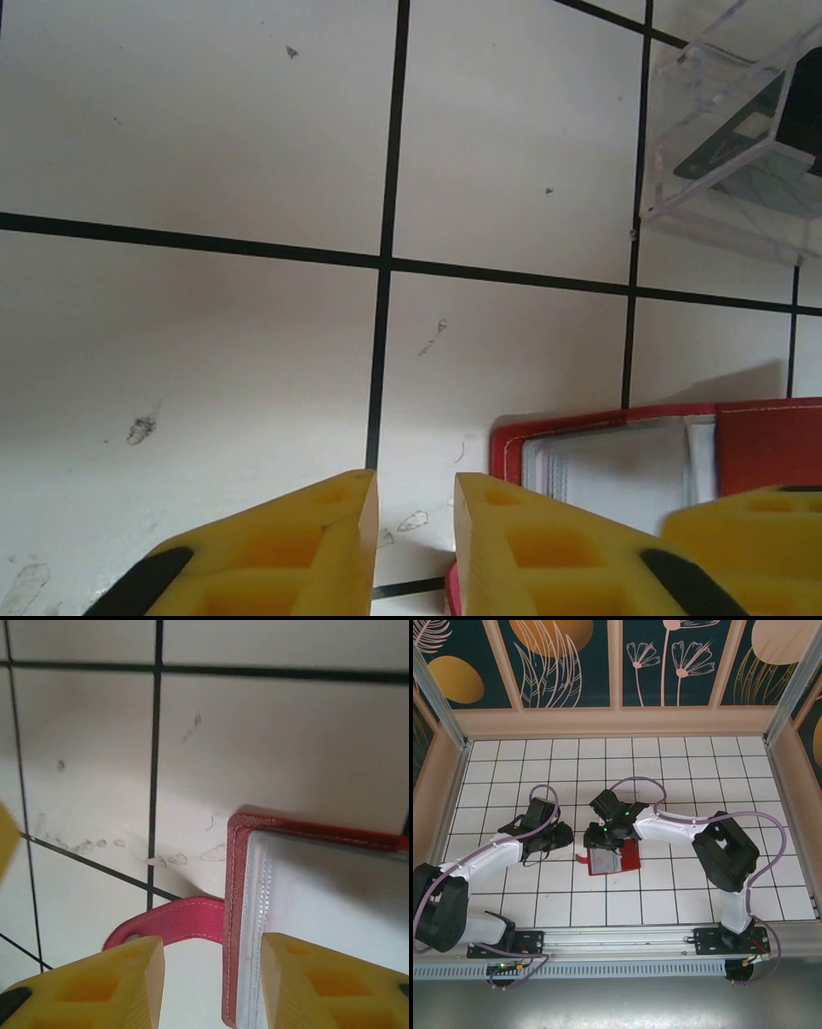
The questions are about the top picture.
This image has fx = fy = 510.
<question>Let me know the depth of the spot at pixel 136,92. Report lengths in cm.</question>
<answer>It's roughly 12.7 cm from the lens.</answer>
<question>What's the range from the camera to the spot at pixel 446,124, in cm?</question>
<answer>The spot at pixel 446,124 sits about 16.1 cm away.</answer>
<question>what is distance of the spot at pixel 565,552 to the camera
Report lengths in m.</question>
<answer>Estimated at 0.068 m.</answer>
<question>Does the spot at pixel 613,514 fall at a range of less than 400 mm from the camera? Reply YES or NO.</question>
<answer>YES</answer>
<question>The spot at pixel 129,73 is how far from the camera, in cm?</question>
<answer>12.6 cm from the camera.</answer>
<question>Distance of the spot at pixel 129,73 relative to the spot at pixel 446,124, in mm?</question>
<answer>About 89 mm, straight-line.</answer>
